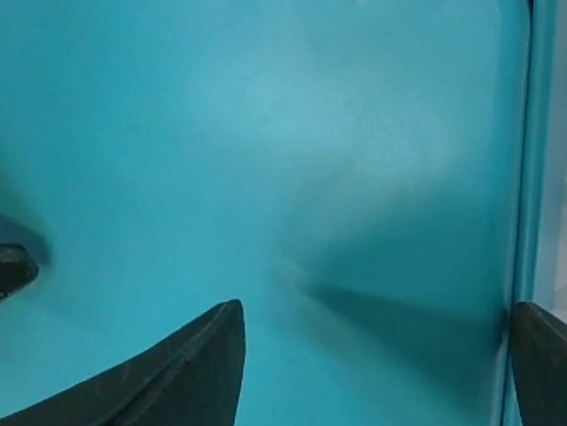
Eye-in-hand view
depth to the spot at 119,57 (m) = 0.167
depth reading for the spot at 366,129 (m) = 0.140
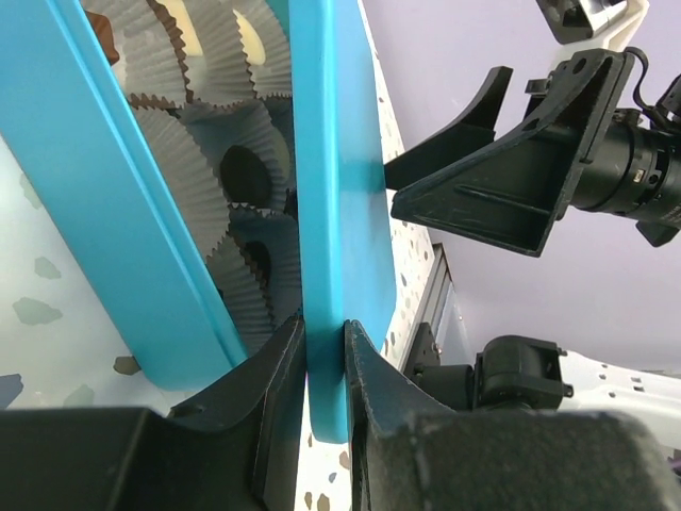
depth to the spot at 626,71 (m) = 0.191
depth reading for the spot at 108,78 (m) = 0.123
